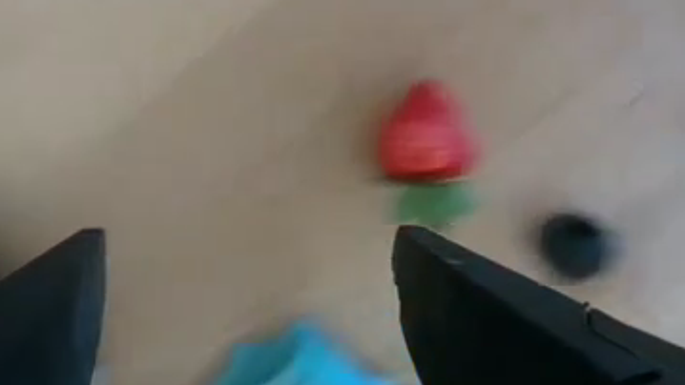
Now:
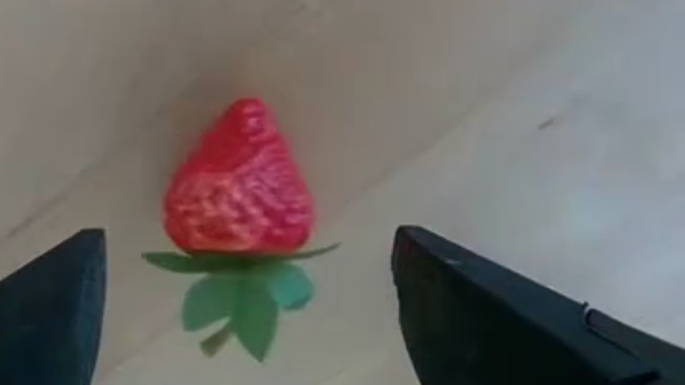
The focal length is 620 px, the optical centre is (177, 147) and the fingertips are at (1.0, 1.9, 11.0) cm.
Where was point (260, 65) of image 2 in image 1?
[432, 62]
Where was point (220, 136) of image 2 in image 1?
[412, 100]
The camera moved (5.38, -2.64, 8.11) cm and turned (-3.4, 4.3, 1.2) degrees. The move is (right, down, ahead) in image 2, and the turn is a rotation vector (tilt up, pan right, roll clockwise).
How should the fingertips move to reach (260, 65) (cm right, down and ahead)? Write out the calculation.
Same point in image 1: (432, 62)
Lens distortion: small
Corrected for the turn = (432, 62) rotated by (3.4, -4.3, -1.2) degrees = (379, 22)
Shift in x = 379 − 260 = 119 px
Pixels from centre = 379 − 177 = 202 px
Depth = (focal length × move right − pixels from centre × move ahead) ÷ shift = (620 × 5.38 − 202 × 8.11) ÷ 119 = (3335.6 − 1638.22) ÷ 119 = 1697.38 ÷ 119 = 14.3 cm
Right of the camera = (x − centre x) × depth ÷ focal length = (260 − 177) × 14.3 ÷ 620 = 1.9 cm
Down from the camera = (y − centre y) × depth ÷ focal length = (65 − 147) × 14.3 ÷ 620 = -1.9 cm
From the fingertips = (right, down, depth) − fingertips = (1.9, -1.9, 14.3) − (1.0, 1.9, 11.0) = (0.9, -3.8, 3.3) cm
Between the fingers? no
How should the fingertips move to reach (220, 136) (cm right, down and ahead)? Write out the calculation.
Same point in image 1: (412, 100)
Lens distortion: small
Corrected for the turn = (412, 100) rotated by (3.4, -4.3, -1.2) degrees = (360, 60)
Shift in x = 360 − 220 = 140 px
Pixels from centre = 360 − 177 = 183 px
Depth = (focal length × move right − pixels from centre × move ahead) ÷ shift = (620 × 5.38 − 183 × 8.11) ÷ 140 = (3335.6 − 1484.13) ÷ 140 = 1851.47 ÷ 140 = 13.2 cm
Right of the camera = (x − centre x) × depth ÷ focal length = (220 − 177) × 13.2 ÷ 620 = 0.9 cm
Down from the camera = (y − centre y) × depth ÷ focal length = (136 − 147) × 13.2 ÷ 620 = -0.2 cm
From the fingertips = (right, down, depth) − fingertips = (0.9, -0.2, 13.2) − (1.0, 1.9, 11.0) = (-0.1, -2.1, 2.2) cm
Between the fingers? no
